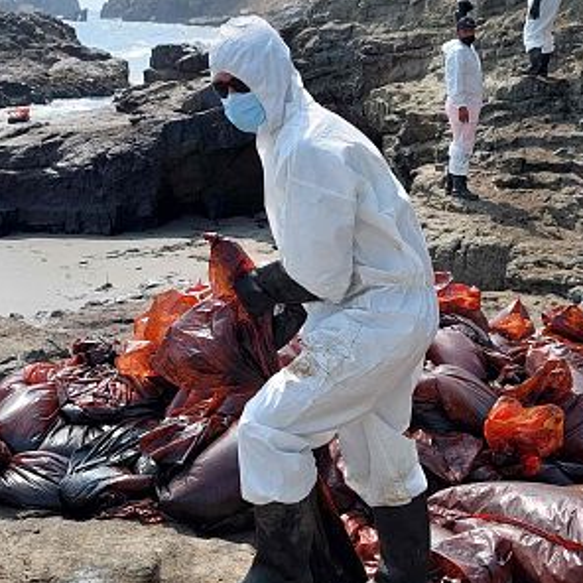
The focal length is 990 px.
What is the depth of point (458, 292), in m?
5.344
